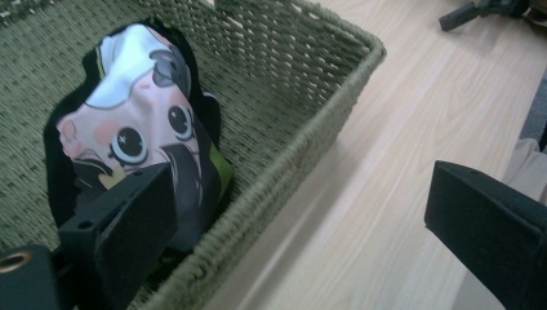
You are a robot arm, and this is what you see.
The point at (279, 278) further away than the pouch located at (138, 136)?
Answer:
yes
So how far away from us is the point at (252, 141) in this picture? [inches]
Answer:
10.7
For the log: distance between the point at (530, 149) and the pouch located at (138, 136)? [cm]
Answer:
46.8
